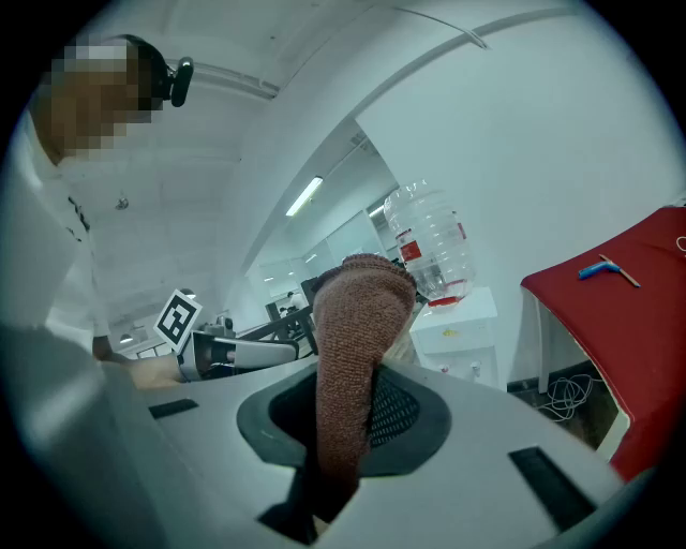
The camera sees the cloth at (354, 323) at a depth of 7 cm.
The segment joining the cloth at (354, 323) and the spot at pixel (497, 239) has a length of 93 cm.
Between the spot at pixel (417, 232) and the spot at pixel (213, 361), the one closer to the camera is the spot at pixel (213, 361).
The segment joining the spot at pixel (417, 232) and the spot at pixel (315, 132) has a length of 125 cm.
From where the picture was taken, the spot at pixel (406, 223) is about 49 cm away.
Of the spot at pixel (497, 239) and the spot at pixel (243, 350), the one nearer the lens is the spot at pixel (243, 350).
